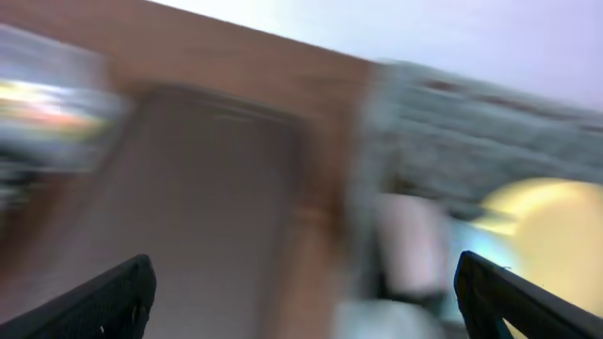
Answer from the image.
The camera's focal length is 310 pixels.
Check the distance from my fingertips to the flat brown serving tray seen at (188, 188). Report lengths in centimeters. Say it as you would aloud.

Thirty-seven centimetres

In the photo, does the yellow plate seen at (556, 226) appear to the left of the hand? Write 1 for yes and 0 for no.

0

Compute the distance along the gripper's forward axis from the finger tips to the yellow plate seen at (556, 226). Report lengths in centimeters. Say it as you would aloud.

Twenty-five centimetres

